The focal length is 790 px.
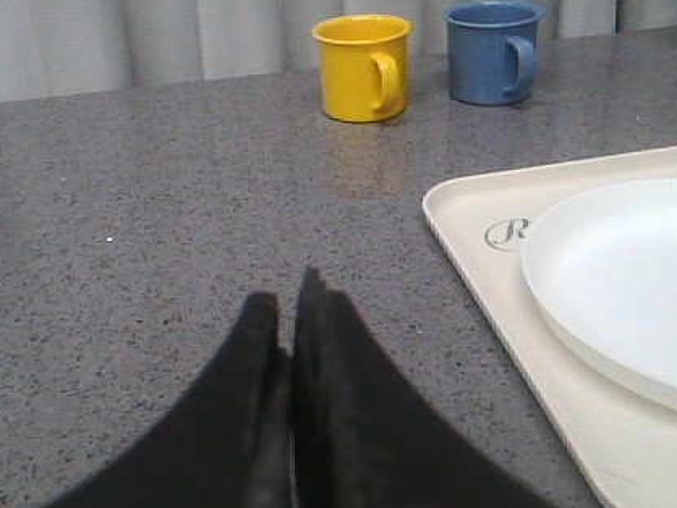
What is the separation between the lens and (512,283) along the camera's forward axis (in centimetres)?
41.5

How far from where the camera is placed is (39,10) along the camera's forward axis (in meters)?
0.671

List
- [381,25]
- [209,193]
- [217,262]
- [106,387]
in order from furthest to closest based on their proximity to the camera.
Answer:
[381,25] > [209,193] > [217,262] > [106,387]

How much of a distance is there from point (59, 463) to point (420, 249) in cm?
21.9

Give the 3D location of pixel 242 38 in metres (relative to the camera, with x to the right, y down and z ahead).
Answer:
(-0.089, -0.201, 0.720)

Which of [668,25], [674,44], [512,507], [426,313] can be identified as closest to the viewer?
[512,507]

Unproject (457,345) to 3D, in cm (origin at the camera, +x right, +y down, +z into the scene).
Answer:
(5.5, 4.2, 38.0)

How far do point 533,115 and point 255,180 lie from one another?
227mm

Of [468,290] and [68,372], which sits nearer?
[68,372]

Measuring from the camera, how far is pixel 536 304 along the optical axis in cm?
39.9

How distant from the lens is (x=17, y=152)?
1.989 ft

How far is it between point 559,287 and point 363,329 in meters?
0.321

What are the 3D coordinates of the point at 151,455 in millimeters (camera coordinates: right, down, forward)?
(-17, 18, 75)

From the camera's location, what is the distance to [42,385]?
14.46 inches

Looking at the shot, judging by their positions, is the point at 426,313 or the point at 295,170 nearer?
the point at 426,313

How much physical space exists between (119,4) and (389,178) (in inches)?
13.03

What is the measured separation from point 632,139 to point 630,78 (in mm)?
129

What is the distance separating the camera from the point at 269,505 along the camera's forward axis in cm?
7.7

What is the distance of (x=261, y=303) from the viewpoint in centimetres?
12.0

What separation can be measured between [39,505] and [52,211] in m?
0.254

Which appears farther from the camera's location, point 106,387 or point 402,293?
point 402,293

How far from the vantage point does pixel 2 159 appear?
1.952 feet

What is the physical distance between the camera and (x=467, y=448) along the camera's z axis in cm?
7.9
